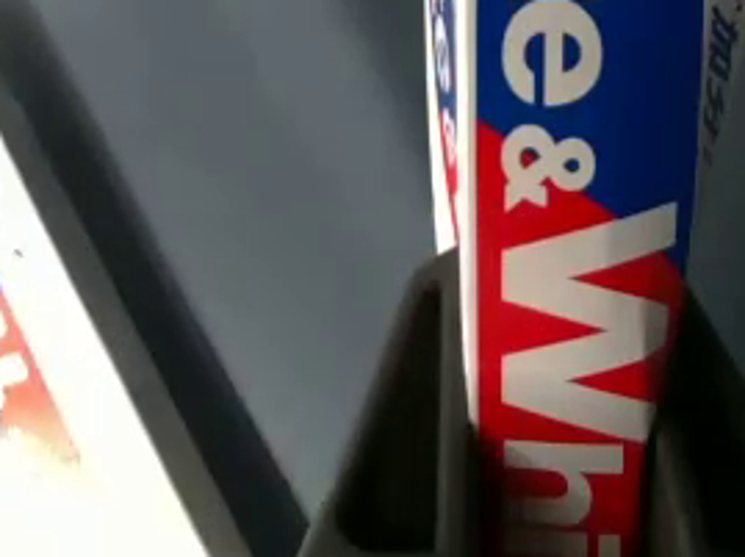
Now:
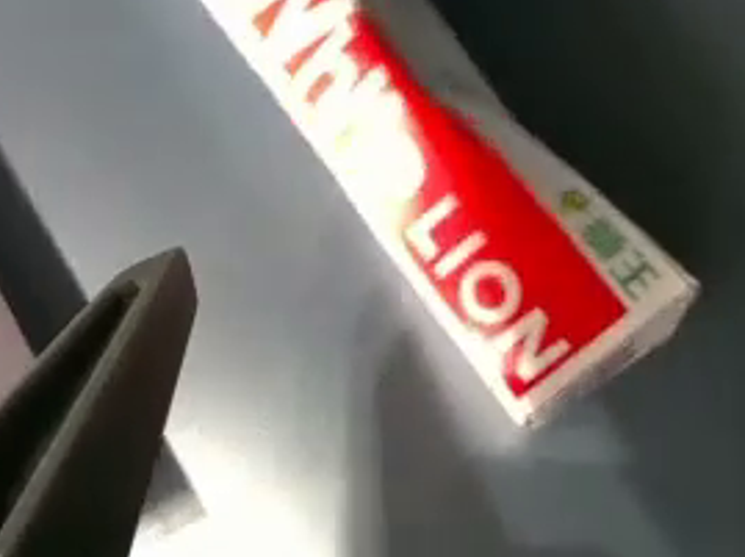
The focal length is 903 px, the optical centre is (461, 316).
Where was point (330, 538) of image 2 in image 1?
out of view
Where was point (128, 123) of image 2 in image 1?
[261, 319]
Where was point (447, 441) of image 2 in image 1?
out of view
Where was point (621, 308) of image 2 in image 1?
out of view
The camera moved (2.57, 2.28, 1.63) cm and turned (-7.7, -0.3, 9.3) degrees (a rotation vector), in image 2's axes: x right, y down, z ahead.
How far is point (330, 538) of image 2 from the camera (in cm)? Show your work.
Same point in image 1: out of view, so can't triangulate
Estimated depth ≈ 18.5 cm
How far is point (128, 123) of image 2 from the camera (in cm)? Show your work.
Same point in image 1: (261, 319)
Lens distortion: small
Without the rotation = (261, 319) rotated by (7.7, 0.3, -9.3) degrees = (258, 230)
Disparity in x = 258 − 128 = 130 px
Pixels from centre = 258 − 461 = -203 px
Depth = (focal length × move right − pixels from centre × move ahead) ÷ disparity = (903 × 2.57 − (-203) × 1.63) ÷ 130 = (2320.71 − (-330.89)) ÷ 130 = 2651.6 ÷ 130 = 20.4 cm
